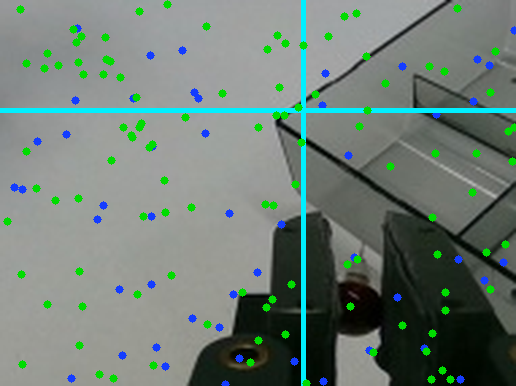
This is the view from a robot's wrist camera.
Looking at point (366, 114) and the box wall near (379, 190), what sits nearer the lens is the box wall near (379, 190).
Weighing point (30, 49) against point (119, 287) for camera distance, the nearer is point (119, 287).
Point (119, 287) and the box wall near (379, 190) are 4 in apart.
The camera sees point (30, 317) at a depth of 8 in.
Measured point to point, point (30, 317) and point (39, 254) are 1 in apart.
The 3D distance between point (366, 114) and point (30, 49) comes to 9 in.
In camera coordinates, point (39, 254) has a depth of 9 in.
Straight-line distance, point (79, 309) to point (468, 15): 7 in.
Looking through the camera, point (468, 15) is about 8 in away.
